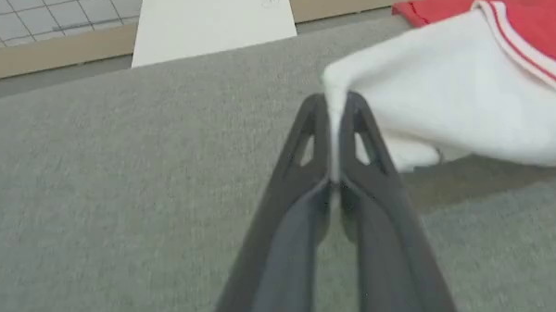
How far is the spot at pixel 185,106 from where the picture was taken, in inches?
9.2 inches
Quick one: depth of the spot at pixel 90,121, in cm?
24.0 centimetres
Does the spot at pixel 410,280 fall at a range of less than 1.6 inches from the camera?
nope
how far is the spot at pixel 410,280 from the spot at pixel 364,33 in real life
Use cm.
21.6 centimetres
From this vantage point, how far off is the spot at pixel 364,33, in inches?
10.2 inches
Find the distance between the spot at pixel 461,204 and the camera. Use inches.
6.7 inches
